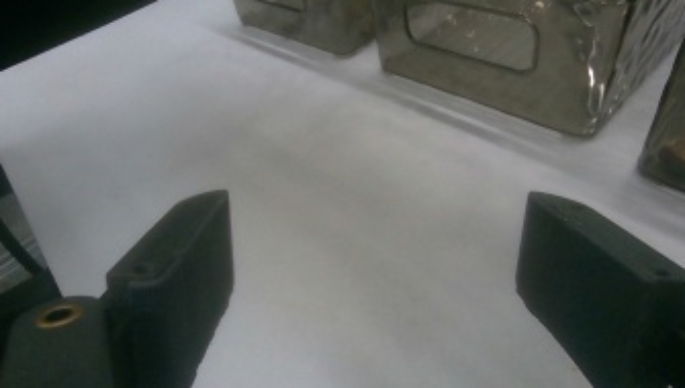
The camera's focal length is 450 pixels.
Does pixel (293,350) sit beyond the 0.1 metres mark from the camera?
Yes.

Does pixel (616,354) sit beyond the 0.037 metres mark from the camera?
Yes.

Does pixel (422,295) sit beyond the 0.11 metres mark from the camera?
Yes.

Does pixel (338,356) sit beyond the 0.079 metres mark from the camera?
Yes.

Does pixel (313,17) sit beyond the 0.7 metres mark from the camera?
No.

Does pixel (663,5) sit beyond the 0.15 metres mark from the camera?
Yes.

